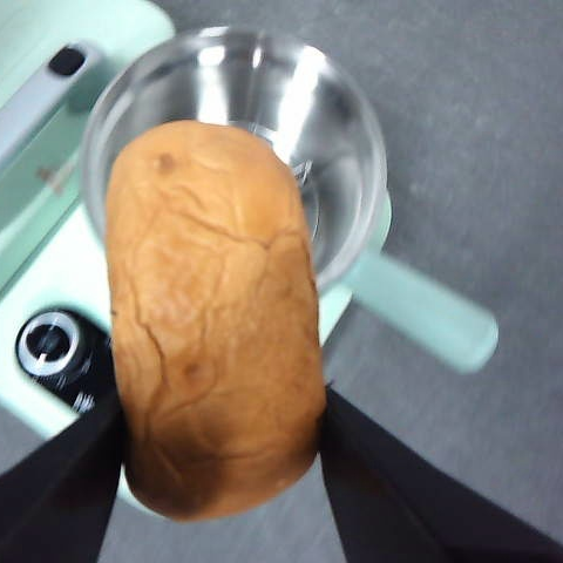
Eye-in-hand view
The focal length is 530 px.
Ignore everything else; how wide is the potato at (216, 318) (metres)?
0.043 m or so.
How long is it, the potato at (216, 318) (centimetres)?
Somewhere around 8.1 cm.
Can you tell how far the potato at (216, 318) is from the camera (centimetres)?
10.2 cm, roughly.
